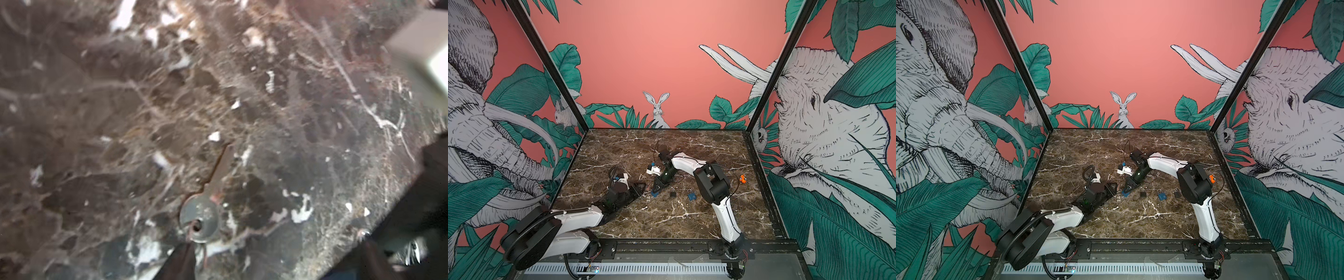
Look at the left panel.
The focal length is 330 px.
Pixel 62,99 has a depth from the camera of 121 mm.
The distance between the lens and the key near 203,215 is 157 mm.
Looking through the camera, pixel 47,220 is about 119 mm away.
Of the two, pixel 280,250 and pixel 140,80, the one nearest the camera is pixel 140,80.
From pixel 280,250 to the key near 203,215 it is 59 mm.
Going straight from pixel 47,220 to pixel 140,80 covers 53 mm.
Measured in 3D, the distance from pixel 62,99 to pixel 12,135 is 17 mm.
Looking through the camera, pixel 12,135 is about 112 mm away.
